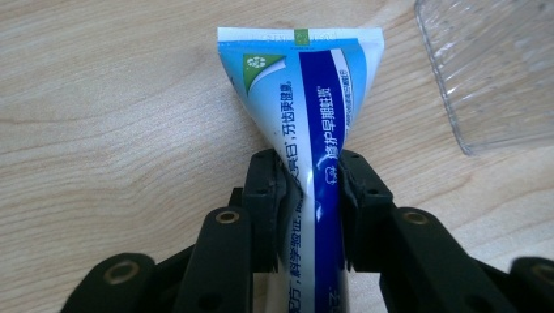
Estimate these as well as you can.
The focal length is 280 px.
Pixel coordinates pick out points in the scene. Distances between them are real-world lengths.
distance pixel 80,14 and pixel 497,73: Approximately 17.1cm
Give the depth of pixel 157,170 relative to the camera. Approximately 11.7cm
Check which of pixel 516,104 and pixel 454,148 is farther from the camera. Pixel 454,148
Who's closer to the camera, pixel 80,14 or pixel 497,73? Pixel 497,73
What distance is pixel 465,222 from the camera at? Approximately 12.2cm
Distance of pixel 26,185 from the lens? Approximately 11.3cm
